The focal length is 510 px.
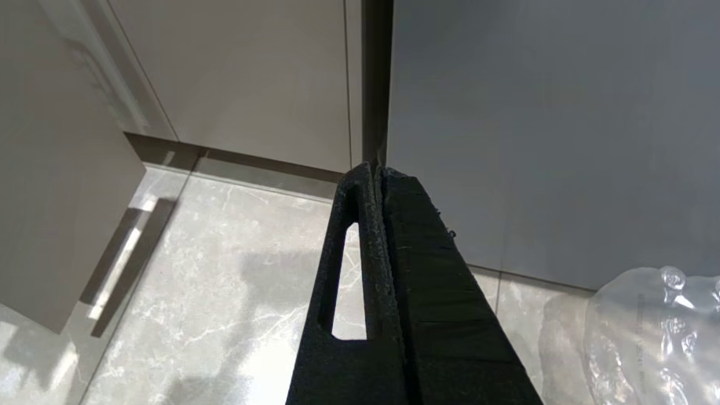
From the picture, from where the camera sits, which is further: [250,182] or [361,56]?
[250,182]

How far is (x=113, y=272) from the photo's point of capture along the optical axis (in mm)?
884

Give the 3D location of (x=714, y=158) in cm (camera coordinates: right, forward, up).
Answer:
(35.6, 51.9, 4.5)

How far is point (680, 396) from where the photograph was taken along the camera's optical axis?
0.68 metres

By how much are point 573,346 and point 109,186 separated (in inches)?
30.28

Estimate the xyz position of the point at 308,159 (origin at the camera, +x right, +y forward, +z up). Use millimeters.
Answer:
(-89, 854, 72)

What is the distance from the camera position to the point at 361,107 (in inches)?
28.16

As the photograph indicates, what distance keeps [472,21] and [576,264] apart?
0.49 metres

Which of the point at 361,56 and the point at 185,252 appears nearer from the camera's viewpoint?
the point at 361,56

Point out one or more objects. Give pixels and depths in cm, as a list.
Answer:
- floor (210, 326): 83.3 cm

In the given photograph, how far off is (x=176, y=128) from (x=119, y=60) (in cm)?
16.4

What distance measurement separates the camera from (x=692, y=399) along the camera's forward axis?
674 mm

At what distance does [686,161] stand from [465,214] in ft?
0.95

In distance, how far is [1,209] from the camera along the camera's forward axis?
544mm

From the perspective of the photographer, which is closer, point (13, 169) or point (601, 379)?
point (13, 169)

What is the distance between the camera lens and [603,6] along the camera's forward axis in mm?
409

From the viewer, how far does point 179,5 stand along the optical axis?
0.61 metres

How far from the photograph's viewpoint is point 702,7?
15.39 inches
